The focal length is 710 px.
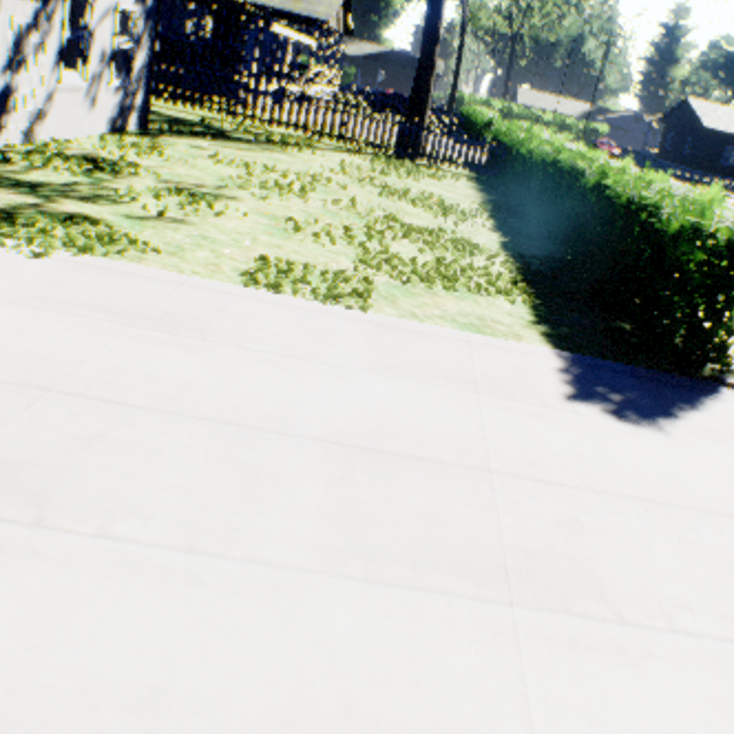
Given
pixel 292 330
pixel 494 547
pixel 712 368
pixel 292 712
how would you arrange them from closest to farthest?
pixel 292 712 < pixel 494 547 < pixel 292 330 < pixel 712 368

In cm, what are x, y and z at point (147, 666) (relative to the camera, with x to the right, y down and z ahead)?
(-79, 110, 292)

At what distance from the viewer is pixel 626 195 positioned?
352 inches

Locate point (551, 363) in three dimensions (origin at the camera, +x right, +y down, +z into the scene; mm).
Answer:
(1852, -49, 6846)

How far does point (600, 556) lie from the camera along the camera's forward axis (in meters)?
4.01

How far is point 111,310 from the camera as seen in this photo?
6.10 m

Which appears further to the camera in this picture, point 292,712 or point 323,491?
point 323,491

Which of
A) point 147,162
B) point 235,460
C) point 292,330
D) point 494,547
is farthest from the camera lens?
point 147,162

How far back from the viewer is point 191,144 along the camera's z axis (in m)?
15.8

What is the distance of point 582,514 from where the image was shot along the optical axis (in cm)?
439

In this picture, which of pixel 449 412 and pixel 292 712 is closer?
pixel 292 712

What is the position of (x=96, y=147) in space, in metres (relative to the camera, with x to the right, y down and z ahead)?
(-4.79, -4.03, 13.18)

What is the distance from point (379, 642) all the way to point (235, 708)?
2.16 feet

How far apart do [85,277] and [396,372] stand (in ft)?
9.83

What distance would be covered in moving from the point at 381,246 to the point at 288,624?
7.59 meters

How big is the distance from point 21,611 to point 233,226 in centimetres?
714

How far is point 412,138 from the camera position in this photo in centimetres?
2227

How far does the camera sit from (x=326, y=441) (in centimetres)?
471

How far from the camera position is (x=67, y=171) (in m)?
10.8

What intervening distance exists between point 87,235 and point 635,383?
231 inches

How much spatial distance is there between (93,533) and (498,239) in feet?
33.5

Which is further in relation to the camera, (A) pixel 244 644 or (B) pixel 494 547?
(B) pixel 494 547

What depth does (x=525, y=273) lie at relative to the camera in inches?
412
